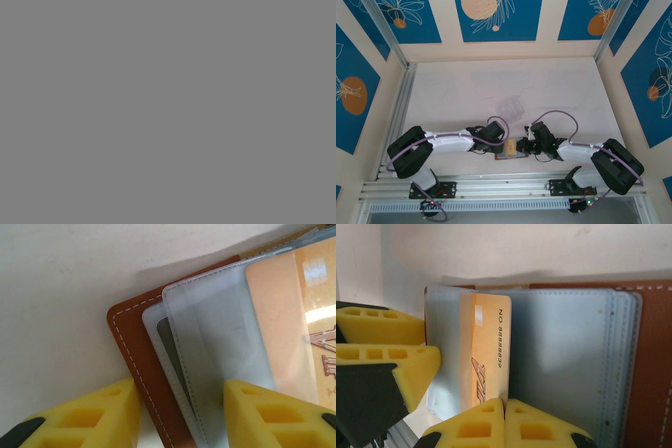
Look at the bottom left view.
1. to point at the dark card located at (165, 340) how must the gripper move in left right and up down
0.6 cm to the left and 2.3 cm up
2. which way to nudge the arm for the brown cover located at (135, 340), left or right
Left
3. Operator here: in the gripper camera, should I jog up or down to aim at the brown cover located at (135, 340)?
Up
4. How far is the brown cover located at (135, 340) from where the picture was taken?
8.5 cm
